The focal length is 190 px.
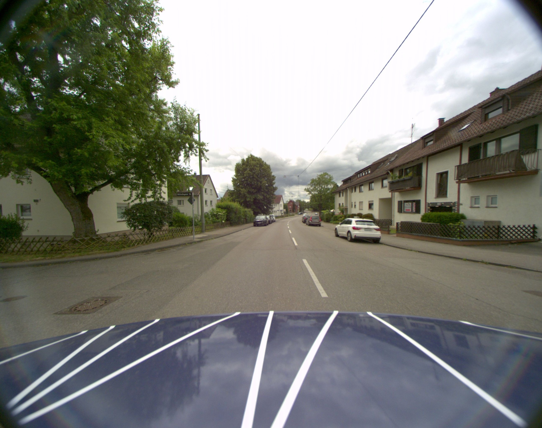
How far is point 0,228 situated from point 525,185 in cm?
2587

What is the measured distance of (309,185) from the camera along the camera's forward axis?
5269cm

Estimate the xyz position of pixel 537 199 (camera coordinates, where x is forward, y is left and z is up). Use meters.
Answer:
(8.90, -12.43, 0.79)

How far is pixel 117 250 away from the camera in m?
8.83

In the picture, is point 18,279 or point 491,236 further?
point 491,236

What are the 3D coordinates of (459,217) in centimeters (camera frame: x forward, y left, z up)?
(1210, -1191, -6)

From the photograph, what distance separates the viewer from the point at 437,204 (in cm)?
1524

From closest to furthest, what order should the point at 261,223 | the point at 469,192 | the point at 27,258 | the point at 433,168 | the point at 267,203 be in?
the point at 27,258 < the point at 469,192 < the point at 433,168 < the point at 261,223 < the point at 267,203

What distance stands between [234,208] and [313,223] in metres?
10.5

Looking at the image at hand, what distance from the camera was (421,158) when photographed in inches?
660

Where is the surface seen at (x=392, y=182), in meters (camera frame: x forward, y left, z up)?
(19.74, -12.45, 3.53)

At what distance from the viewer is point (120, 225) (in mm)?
15072

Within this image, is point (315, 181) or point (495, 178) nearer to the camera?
point (495, 178)

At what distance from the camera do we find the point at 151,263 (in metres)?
7.04

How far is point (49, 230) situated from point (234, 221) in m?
16.5

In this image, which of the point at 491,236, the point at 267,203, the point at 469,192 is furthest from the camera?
the point at 267,203

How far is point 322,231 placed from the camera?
1423 cm

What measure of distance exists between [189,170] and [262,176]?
3116 cm

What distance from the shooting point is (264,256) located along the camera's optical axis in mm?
7643

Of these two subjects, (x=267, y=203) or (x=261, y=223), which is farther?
(x=267, y=203)

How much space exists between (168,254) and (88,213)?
5.21m

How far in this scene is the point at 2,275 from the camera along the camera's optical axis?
5839 mm

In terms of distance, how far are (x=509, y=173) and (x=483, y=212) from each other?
2779mm
